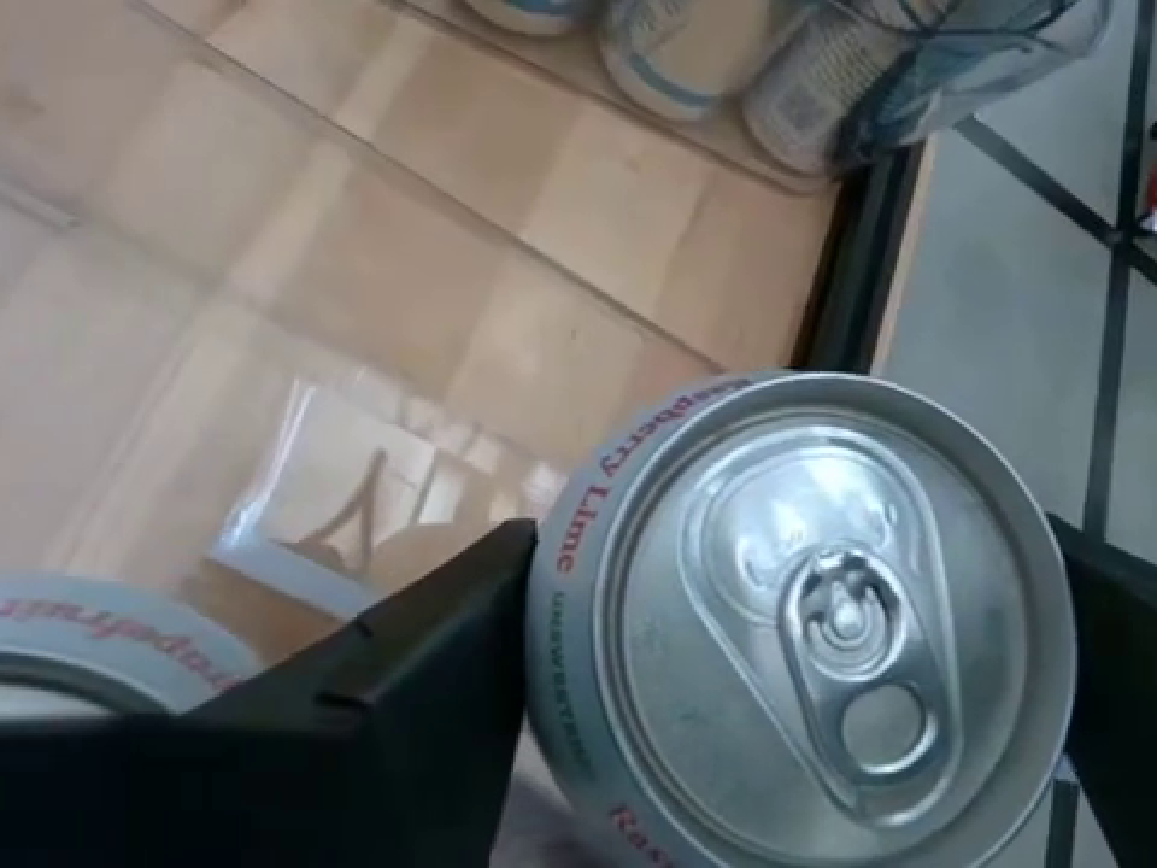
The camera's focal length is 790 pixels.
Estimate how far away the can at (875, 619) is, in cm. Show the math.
Real size ~ 6.1 cm
Opposite edges: (528, 617), (1071, 621)
Size in the image = sqrt((1071 - 528)**2 + (621 - 617)**2) = 543 px
Distance = focal length * real size / size in the image = 790 * 6.1 / 543 = 8.9 cm
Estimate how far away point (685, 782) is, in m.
0.082
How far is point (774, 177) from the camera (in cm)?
28.0
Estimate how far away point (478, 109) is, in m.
0.233
